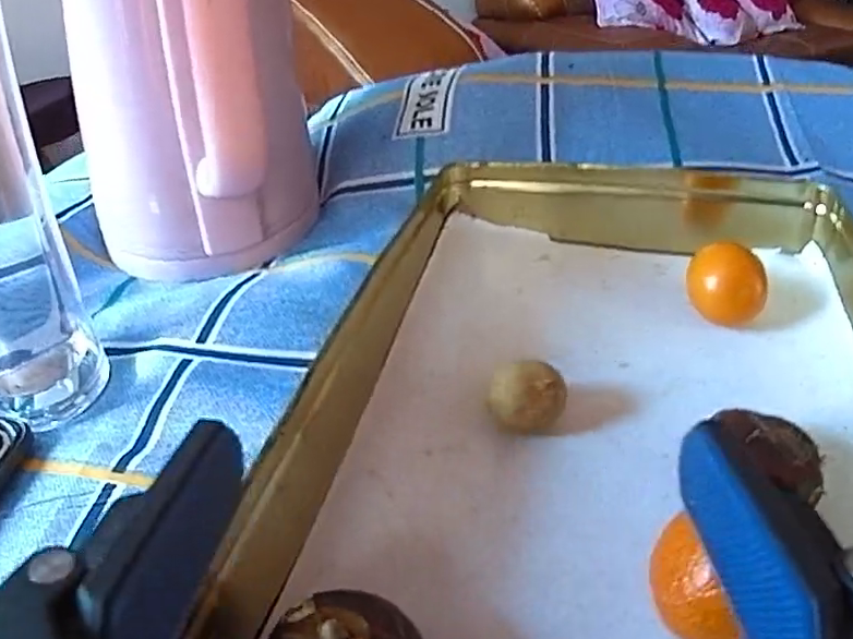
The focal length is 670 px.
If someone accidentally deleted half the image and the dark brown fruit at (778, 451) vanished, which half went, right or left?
right
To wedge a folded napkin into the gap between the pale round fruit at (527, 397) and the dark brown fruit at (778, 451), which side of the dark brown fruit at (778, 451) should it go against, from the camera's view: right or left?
left
